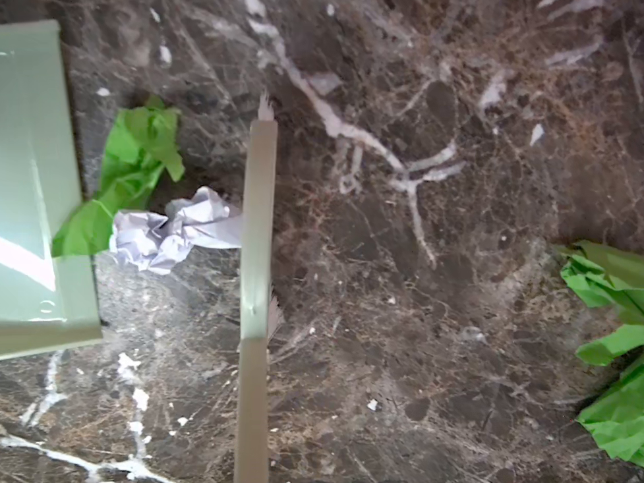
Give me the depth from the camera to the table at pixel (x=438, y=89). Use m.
Its depth is about 0.211 m.

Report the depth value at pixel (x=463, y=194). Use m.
Depth: 0.233 m.

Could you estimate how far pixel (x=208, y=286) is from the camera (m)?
Approximately 0.217 m.

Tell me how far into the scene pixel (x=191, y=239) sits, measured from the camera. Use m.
Depth: 0.193 m.

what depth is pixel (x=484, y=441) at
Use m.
It's roughly 0.303 m from the lens.

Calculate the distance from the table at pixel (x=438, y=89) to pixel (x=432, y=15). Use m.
approx 0.027 m

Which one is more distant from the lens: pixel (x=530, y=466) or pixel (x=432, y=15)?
Pixel (x=530, y=466) is the farther one.

